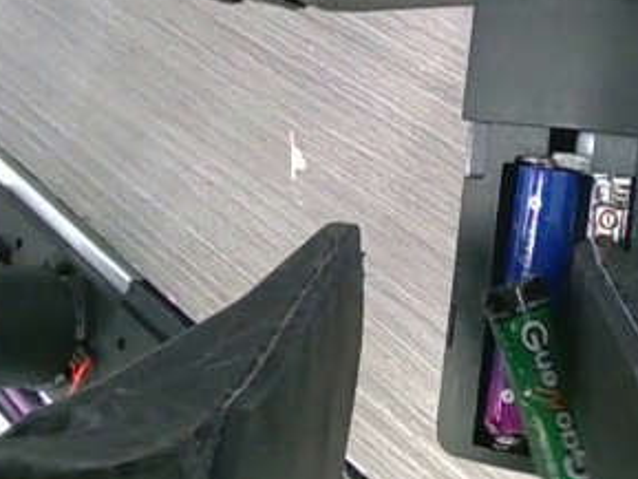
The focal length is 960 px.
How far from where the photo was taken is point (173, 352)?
0.099m

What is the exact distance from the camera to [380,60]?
43.0 centimetres

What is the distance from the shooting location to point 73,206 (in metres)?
0.561

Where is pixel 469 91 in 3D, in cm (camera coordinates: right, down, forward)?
(2.5, -2.4, 15.3)

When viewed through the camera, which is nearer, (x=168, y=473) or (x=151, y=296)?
(x=168, y=473)

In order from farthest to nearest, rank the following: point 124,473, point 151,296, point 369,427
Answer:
1. point 151,296
2. point 369,427
3. point 124,473

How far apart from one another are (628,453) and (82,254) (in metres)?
0.482

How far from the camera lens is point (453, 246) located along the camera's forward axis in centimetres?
40.5

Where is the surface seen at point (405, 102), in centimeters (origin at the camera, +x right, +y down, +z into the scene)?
(3.9, -6.1, 42.1)

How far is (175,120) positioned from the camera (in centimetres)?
51.3

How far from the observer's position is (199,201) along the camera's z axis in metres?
0.501

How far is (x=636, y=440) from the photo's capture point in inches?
3.43

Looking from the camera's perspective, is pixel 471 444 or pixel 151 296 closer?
pixel 471 444

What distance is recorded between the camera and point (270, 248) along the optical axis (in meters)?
0.470

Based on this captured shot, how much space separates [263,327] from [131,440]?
1.25 inches

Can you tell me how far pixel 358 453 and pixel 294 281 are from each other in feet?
1.078

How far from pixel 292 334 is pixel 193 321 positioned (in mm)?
408

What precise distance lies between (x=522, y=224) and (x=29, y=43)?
0.498 m

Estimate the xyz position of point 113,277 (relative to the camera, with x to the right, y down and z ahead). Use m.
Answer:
(-0.105, 0.018, 0.534)

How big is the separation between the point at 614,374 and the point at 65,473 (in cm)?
6.6

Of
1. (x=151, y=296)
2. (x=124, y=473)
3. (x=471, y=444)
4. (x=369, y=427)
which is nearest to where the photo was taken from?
(x=124, y=473)

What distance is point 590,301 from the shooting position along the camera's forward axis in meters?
0.118
